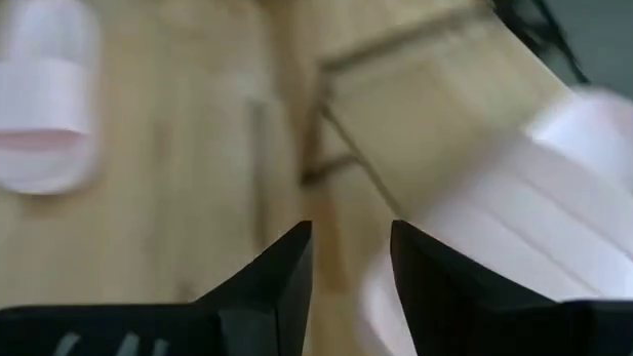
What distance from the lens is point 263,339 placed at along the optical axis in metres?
0.049

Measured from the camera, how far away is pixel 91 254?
0.313 m

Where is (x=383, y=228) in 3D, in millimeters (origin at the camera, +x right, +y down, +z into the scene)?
(72, 54, 358)

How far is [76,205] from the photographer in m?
0.330

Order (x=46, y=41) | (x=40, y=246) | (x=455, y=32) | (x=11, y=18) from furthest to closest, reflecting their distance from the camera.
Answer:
(x=455, y=32) → (x=11, y=18) → (x=46, y=41) → (x=40, y=246)

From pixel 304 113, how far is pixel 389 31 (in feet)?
0.668

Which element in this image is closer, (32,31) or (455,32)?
(32,31)

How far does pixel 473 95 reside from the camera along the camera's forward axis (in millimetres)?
257

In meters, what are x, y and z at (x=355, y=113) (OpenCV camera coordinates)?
(0.028, -0.046, 0.236)

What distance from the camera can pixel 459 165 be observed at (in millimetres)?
227

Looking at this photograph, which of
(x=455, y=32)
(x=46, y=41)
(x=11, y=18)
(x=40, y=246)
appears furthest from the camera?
(x=455, y=32)

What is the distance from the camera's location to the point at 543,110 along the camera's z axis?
0.260 meters

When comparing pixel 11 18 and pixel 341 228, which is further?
pixel 11 18

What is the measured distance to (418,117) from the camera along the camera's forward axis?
0.241 meters

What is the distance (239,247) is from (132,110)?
0.673ft

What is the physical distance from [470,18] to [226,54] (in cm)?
39.0

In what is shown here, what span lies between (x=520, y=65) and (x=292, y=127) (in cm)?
24.0

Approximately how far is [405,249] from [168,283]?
28.4 centimetres

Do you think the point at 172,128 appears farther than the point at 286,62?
No

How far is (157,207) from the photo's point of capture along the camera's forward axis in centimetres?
33.9

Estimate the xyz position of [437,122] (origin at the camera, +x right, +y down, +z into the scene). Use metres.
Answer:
(0.089, -0.041, 0.241)

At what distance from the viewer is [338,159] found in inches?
15.28

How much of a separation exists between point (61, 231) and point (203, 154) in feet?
0.490
